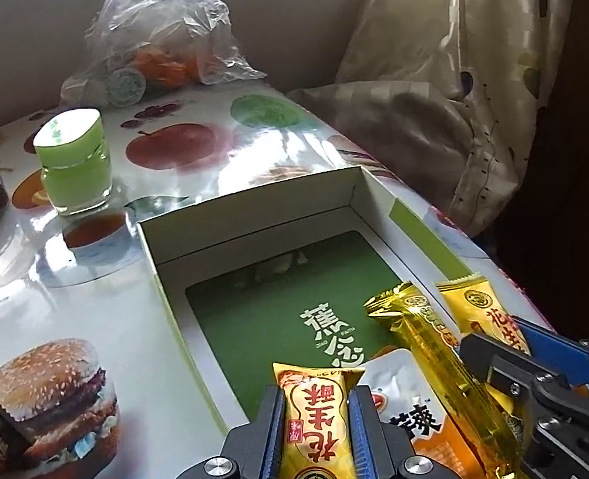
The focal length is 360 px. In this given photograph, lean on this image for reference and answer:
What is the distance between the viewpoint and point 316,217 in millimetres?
242

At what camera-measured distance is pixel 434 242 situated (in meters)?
0.20

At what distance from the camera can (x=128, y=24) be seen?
1.028 feet

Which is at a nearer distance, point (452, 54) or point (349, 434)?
point (349, 434)

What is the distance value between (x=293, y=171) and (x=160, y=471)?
233 millimetres

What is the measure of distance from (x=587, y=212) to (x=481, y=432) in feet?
2.44

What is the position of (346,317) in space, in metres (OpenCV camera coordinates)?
(0.028, 0.042, 0.191)

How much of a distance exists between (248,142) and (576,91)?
63.5 centimetres

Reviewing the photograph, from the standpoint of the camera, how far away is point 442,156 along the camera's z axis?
21.48 inches

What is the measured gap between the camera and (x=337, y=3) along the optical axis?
563 millimetres

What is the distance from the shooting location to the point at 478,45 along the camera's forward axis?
45.2cm

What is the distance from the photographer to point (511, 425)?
0.12m

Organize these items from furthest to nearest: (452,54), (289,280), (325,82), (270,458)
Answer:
(325,82), (452,54), (289,280), (270,458)

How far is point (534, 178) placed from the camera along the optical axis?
60.8 centimetres

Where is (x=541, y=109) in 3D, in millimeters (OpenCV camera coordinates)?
(413, -247, 489)

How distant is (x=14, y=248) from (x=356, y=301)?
0.24 meters

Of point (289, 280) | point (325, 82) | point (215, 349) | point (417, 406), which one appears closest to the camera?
point (417, 406)

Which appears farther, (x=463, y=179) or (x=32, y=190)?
(x=463, y=179)

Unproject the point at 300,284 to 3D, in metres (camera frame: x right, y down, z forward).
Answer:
(0.003, 0.026, 0.204)

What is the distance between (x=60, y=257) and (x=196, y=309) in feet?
0.36

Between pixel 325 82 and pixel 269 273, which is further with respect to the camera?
pixel 325 82

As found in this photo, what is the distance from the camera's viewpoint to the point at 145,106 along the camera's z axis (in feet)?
1.23

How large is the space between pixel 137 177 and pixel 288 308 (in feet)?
0.57
